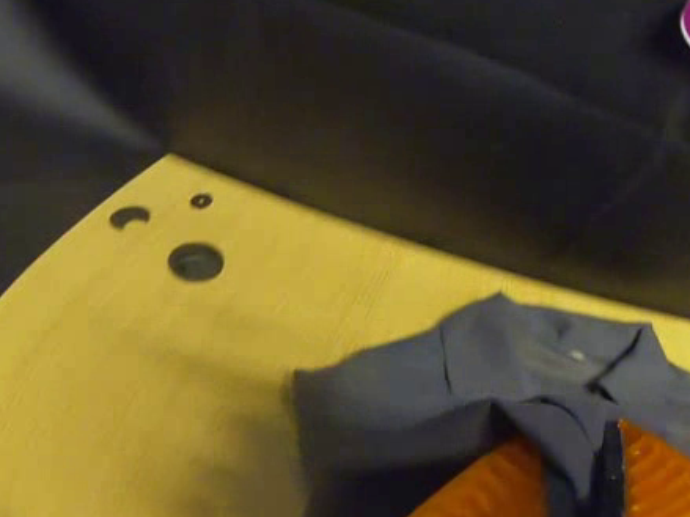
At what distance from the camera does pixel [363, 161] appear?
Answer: about 40.6 cm
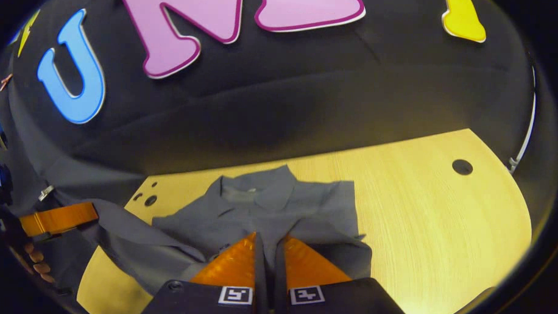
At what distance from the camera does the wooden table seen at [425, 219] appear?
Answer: about 24.4 cm
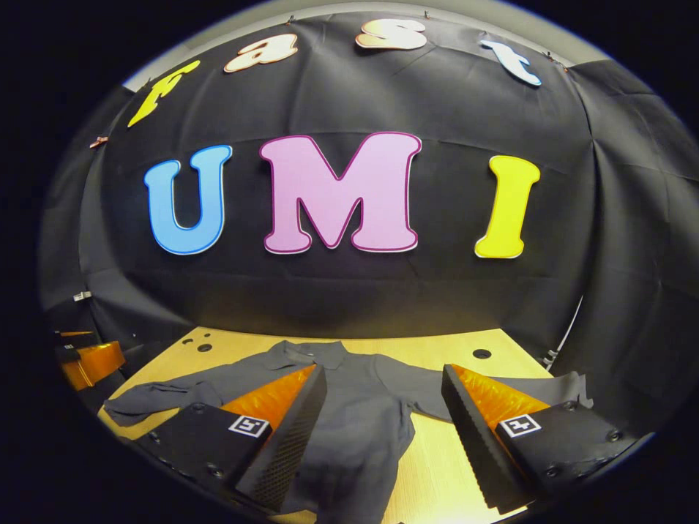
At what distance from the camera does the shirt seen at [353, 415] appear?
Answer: about 34.9 cm
